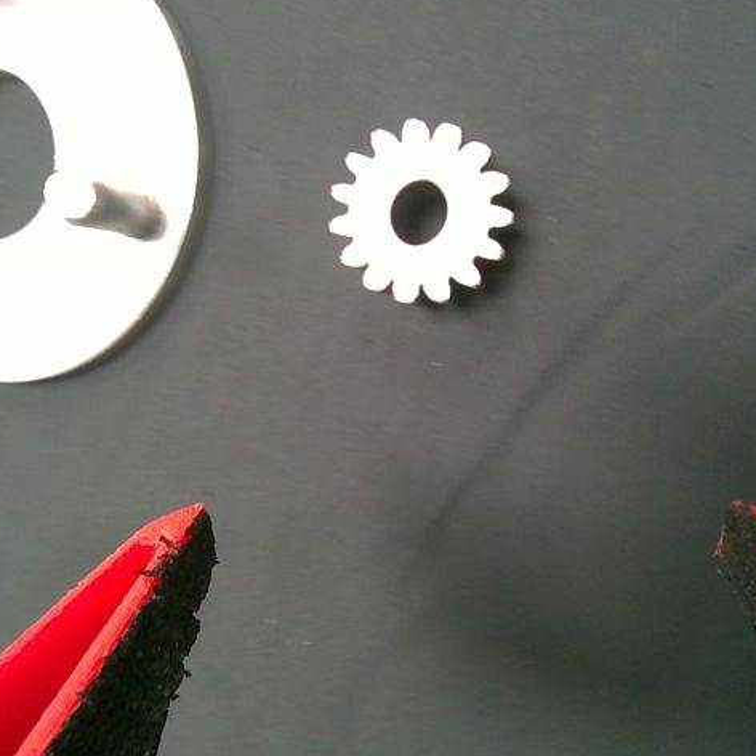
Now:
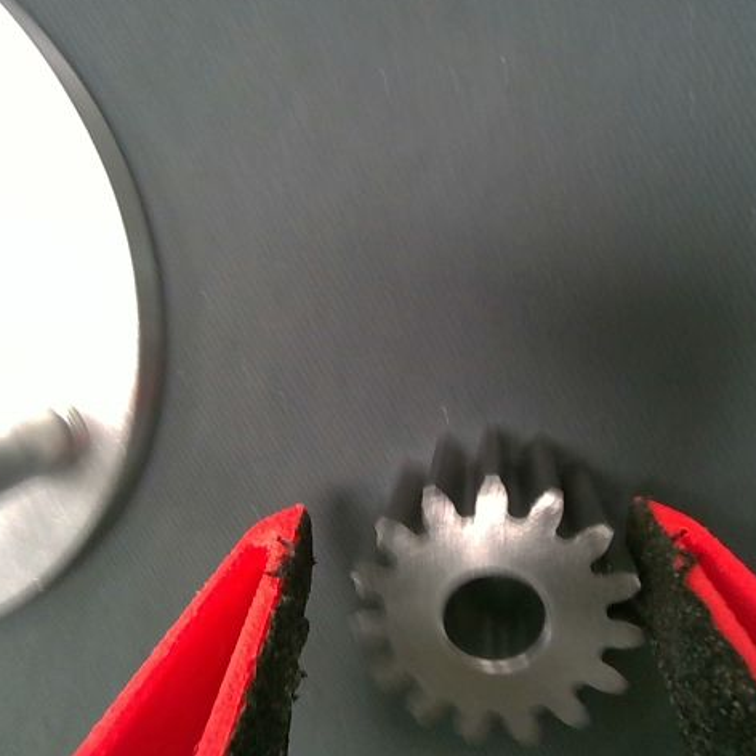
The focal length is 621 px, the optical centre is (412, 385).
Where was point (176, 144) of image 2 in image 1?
[216, 35]
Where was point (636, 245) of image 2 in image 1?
[481, 48]
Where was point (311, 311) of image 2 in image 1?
[296, 120]
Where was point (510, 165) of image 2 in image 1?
[403, 14]
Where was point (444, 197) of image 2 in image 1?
[367, 39]
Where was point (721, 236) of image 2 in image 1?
[531, 33]
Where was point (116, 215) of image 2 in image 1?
[182, 71]
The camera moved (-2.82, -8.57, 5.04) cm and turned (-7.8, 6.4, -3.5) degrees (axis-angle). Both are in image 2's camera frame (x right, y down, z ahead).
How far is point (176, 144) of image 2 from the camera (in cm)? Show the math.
In image 1: (216, 35)
Lens distortion: small
With the camera's turn undone = (216, 35) rotated by (7.8, -6.4, 3.5) degrees = (141, -122)
Disparity in y = -122 - 144 = -266 px
Pixels from centre = -122 - 385 = -507 px
Depth = (focal length × move down - pixels from centre × move ahead) / disparity = (621 × (-8.57) - (-507) × 5.04) / (-266) = (-5321.97 - (-2555.28)) / (-266) = -2766.69 / (-266) = 10.4 cm
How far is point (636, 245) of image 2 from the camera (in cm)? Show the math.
In image 1: (481, 48)
Lens distortion: small
With the camera's turn undone = (481, 48) rotated by (7.8, -6.4, 3.5) degrees = (439, -64)
Disparity in y = -64 - 245 = -309 px
Pixels from centre = -64 - 385 = -449 px
Depth = (focal length × move down - pixels from centre × move ahead) / disparity = (621 × (-8.57) - (-449) × 5.04) / (-309) = (-5321.97 - (-2262.96)) / (-309) = -3059.01 / (-309) = 9.9 cm
